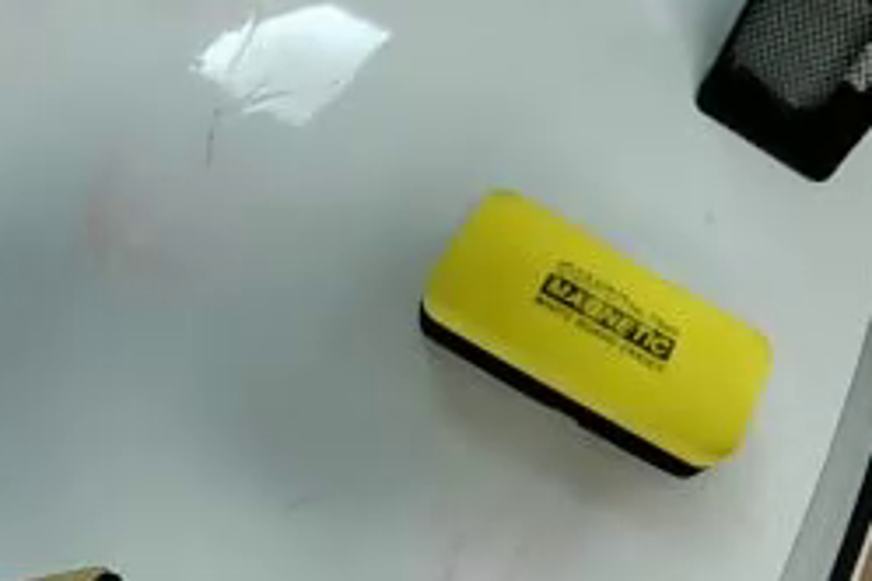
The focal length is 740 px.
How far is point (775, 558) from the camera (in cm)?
22.8
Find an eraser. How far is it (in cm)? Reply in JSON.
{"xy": [590, 330], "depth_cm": 22.5}
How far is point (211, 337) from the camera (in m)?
0.23
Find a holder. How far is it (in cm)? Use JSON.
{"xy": [824, 40], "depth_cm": 26.2}
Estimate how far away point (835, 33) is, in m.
0.26
